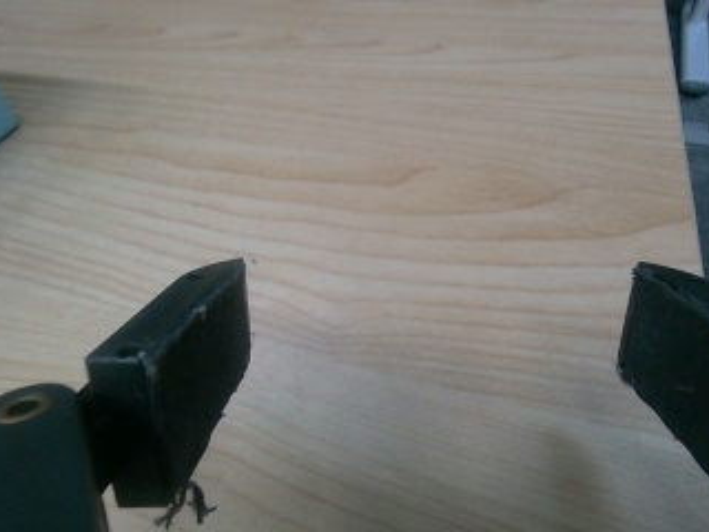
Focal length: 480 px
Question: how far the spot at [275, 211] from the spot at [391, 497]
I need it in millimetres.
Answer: 105 mm

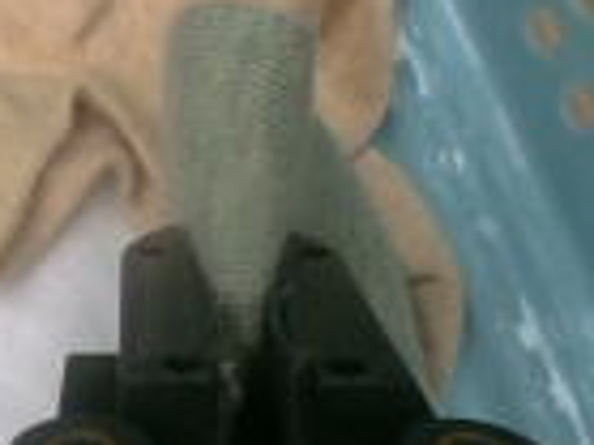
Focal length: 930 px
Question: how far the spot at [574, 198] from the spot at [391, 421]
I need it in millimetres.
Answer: 113 mm

